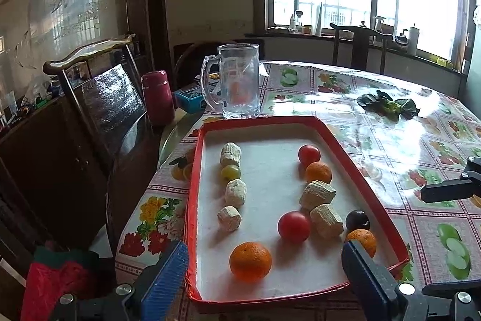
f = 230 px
Input: 73 millimeters of clearance, enough for the orange seen at 250,259?
A) Yes
B) No
Output: A
Input: Tell me the distance from the camera to the orange seen at 250,259.
A) 565 millimeters
B) 318 millimeters
C) 179 millimeters
D) 101 millimeters
Output: C
Input: Give me the depth of the red-rimmed tray seen at 309,269.
A) 362 millimeters
B) 204 millimeters
Output: B
